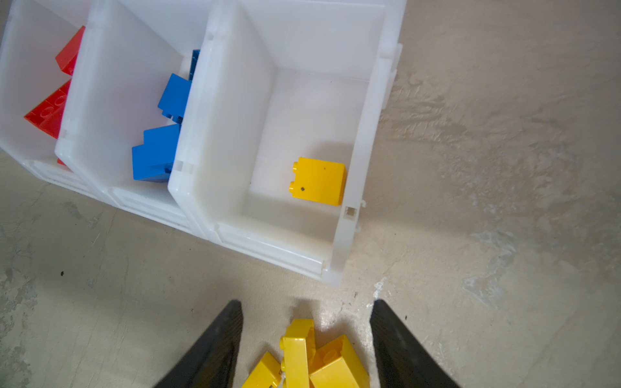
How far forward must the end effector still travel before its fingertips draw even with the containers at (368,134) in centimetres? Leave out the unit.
6.4
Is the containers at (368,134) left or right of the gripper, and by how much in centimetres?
right: 3.7
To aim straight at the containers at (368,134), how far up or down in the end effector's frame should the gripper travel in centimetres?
up: 5.8
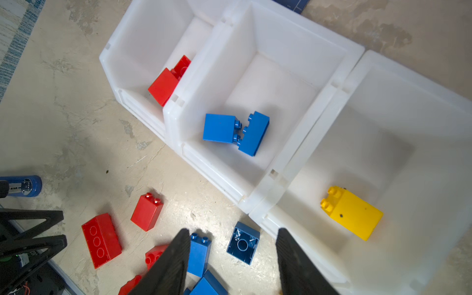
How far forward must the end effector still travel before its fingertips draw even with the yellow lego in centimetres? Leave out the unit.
5.7
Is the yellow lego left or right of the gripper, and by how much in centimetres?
right: 12.2
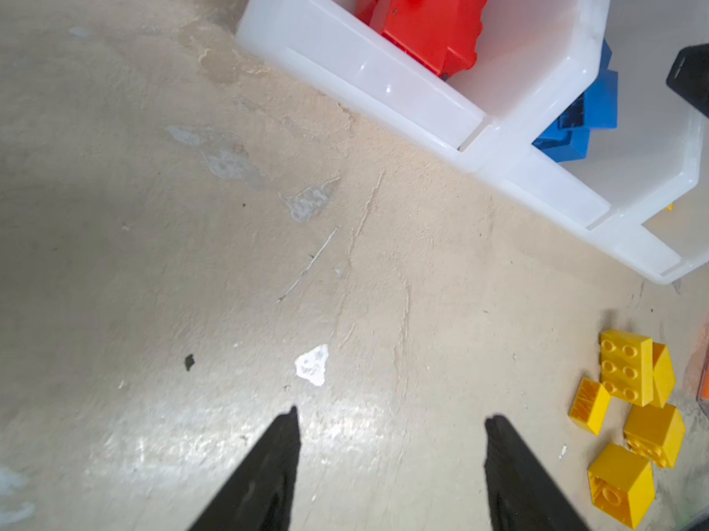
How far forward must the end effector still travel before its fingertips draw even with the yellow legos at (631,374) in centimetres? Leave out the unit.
15.1
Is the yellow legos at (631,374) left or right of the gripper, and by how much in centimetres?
right: 19.1
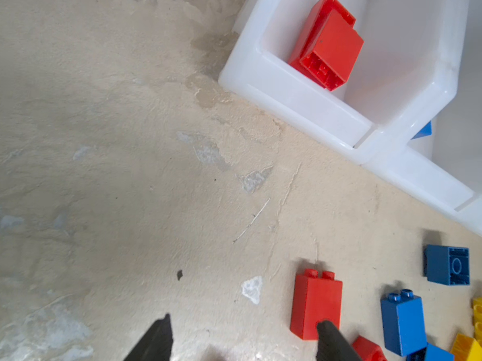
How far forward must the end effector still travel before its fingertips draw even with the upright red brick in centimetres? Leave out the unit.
7.2
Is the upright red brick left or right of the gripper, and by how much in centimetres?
right: 5.1
